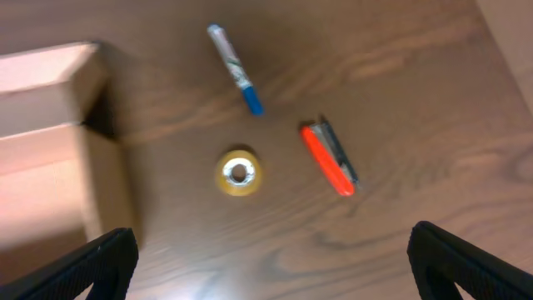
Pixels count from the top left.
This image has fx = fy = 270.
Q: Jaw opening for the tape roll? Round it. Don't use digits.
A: Six centimetres
